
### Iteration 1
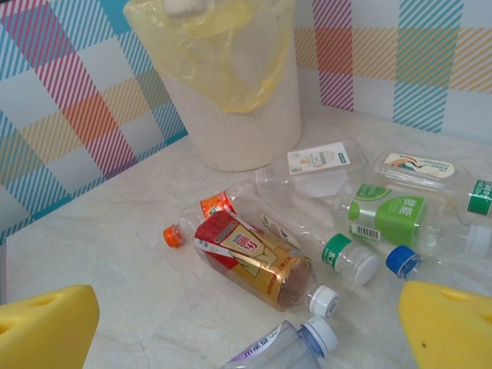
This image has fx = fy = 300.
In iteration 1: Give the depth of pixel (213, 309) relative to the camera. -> The distance from the camera to pixel (213, 309) is 36 centimetres.

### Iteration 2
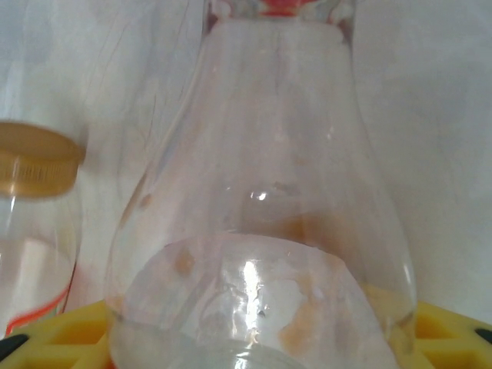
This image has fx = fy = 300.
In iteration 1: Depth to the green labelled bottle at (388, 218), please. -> Along the camera's viewing axis, the green labelled bottle at (388, 218) is 34 centimetres out.
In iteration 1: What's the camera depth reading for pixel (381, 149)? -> From where the picture was taken, pixel (381, 149) is about 52 centimetres away.
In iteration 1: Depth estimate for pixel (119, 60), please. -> The z-distance from the camera to pixel (119, 60) is 65 centimetres.
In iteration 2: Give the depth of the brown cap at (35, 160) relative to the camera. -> The brown cap at (35, 160) lies at roughly 11 centimetres from the camera.
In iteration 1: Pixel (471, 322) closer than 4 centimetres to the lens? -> No.
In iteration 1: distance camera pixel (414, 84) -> From where the picture was taken, pixel (414, 84) is about 50 centimetres away.
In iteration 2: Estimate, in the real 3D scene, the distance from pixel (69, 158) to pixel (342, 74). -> From pixel (69, 158) to pixel (342, 74) it is 11 centimetres.
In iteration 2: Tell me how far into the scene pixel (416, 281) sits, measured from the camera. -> The distance from the camera to pixel (416, 281) comes out to 9 centimetres.
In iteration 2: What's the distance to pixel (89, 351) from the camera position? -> Relative to the camera, pixel (89, 351) sits at a depth of 6 centimetres.
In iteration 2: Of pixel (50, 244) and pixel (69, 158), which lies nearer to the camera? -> Between pixel (50, 244) and pixel (69, 158), the one closer to the camera is pixel (69, 158).
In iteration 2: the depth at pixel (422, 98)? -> In camera coordinates, pixel (422, 98) has a depth of 8 centimetres.
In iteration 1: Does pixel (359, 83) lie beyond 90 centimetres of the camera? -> No.
